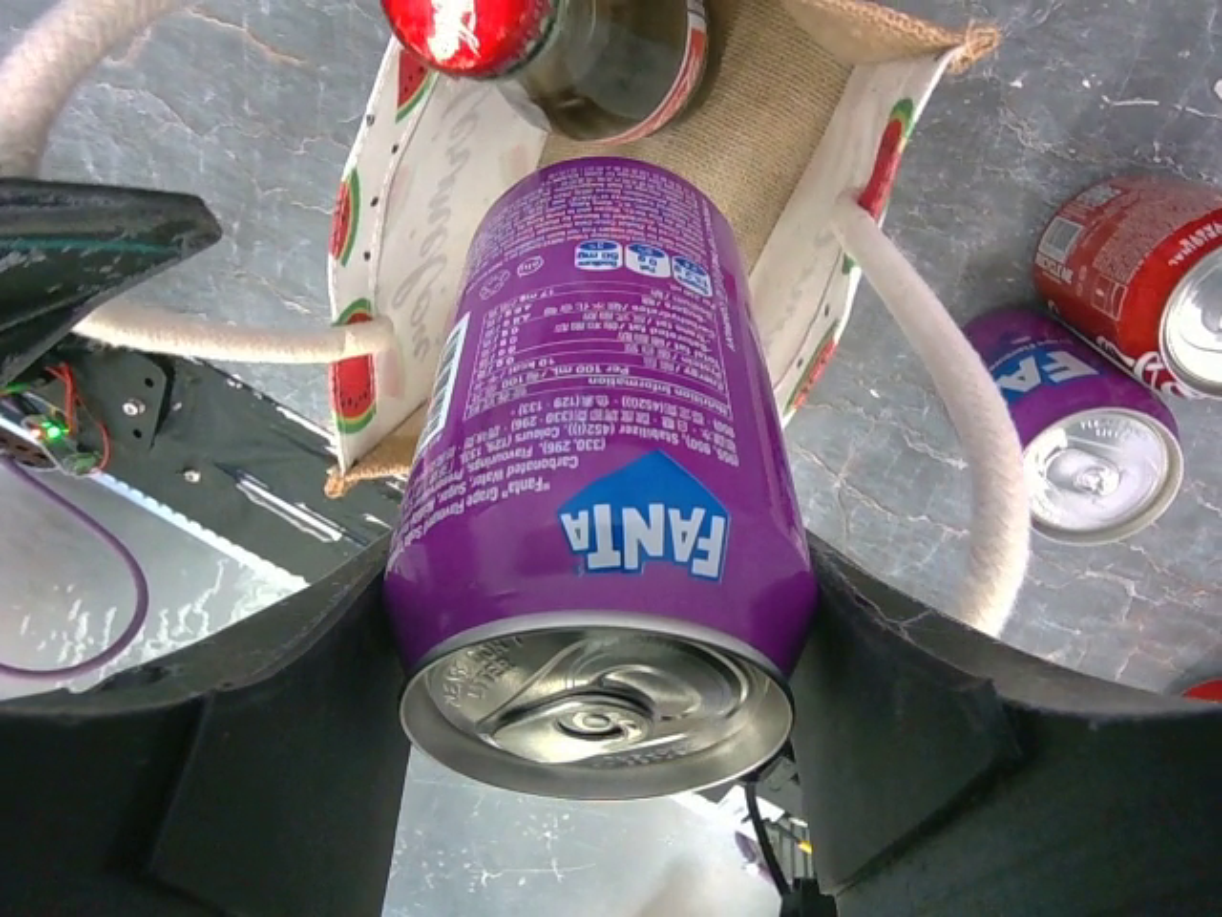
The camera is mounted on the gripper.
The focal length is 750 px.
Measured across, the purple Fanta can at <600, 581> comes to 5.9 cm.
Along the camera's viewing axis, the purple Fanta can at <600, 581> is 8.9 cm out.
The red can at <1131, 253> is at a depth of 24.8 cm.
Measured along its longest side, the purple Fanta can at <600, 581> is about 11.6 cm.
